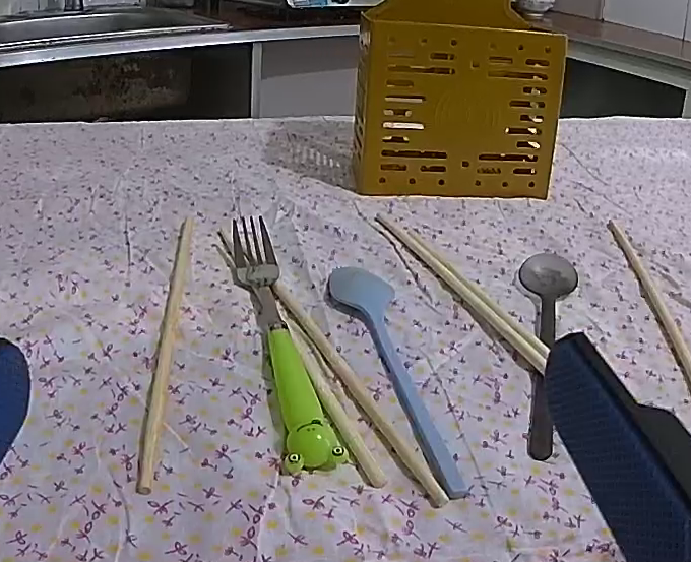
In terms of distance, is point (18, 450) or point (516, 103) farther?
point (516, 103)

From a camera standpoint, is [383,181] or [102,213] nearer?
[102,213]

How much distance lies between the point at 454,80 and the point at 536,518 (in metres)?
0.315

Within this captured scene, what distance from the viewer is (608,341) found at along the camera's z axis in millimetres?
312

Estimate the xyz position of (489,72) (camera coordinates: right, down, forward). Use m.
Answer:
(0.106, -0.146, 0.428)

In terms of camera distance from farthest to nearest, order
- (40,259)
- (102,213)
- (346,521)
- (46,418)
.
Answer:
(102,213) → (40,259) → (46,418) → (346,521)

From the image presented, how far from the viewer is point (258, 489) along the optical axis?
0.214m

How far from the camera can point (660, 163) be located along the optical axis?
1.884ft

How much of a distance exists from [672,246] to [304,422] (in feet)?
1.023

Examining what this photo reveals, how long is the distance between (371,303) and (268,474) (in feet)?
0.408

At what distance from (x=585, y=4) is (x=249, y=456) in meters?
2.258

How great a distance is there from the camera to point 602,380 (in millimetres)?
95

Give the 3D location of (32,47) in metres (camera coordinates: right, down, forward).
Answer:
(-0.500, -0.361, 0.861)

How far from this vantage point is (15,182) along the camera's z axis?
425 millimetres

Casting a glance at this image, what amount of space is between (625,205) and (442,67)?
0.191 m

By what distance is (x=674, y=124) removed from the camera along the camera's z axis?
71.7cm

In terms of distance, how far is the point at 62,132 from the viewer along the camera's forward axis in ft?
1.773

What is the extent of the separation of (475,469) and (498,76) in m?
0.299

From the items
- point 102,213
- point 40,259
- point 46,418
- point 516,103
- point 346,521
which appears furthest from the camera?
point 516,103

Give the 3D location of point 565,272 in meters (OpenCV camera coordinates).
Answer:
(0.133, -0.001, 0.366)

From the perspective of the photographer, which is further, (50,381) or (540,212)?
(540,212)

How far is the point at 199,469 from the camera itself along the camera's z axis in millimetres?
222

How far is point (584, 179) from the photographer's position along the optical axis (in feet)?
1.718
